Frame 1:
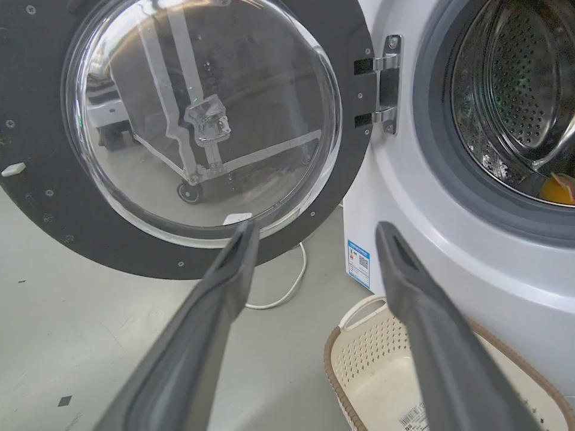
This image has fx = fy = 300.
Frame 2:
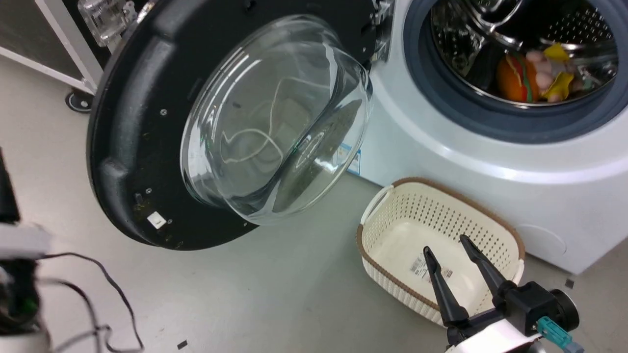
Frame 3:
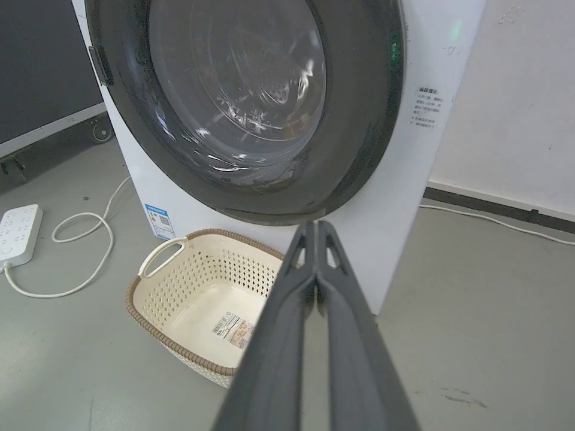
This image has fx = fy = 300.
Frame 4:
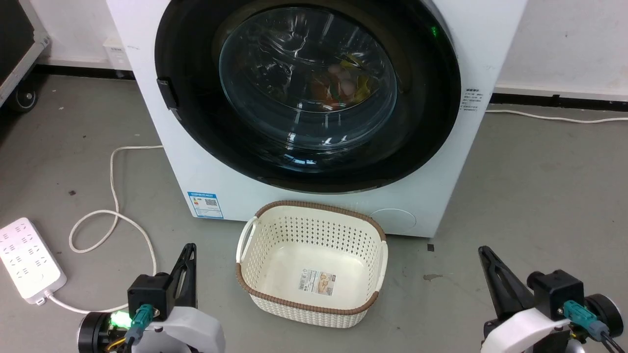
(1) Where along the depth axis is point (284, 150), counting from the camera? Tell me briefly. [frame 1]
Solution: Looks like 35.3 cm.
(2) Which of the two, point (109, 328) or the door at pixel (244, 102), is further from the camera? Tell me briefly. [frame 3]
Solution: Point (109, 328), it's more distant.
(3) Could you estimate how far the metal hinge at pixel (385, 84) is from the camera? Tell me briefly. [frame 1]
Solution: The depth is 41.9 cm.
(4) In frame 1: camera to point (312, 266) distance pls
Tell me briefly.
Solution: Point (312, 266) sits about 82.6 cm away.
